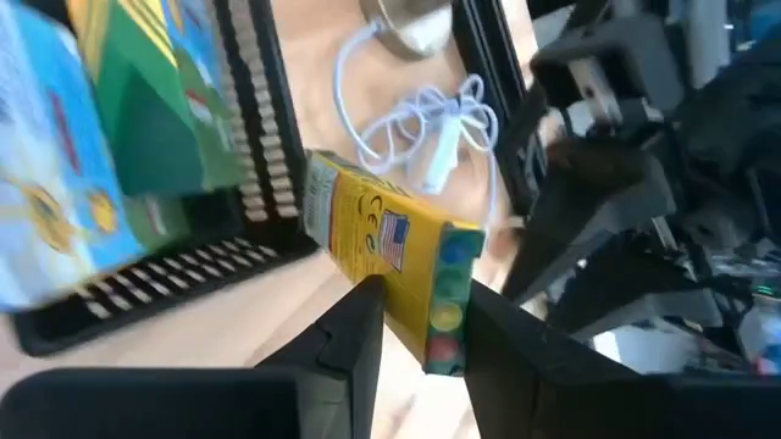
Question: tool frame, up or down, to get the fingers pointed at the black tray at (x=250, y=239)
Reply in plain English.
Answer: For pointing at the black tray at (x=250, y=239), the required vertical shift in the gripper's frame is down.

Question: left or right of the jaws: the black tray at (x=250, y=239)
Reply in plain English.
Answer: The black tray at (x=250, y=239) lies to the gripper's left.

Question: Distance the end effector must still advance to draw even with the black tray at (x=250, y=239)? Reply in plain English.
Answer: The along-axis distance from the fingertips to the black tray at (x=250, y=239) works out to 3.2 in.

